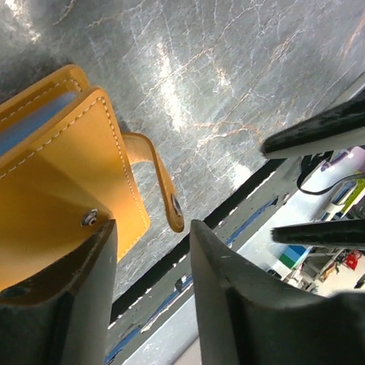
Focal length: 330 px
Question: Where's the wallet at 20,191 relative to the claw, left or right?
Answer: left

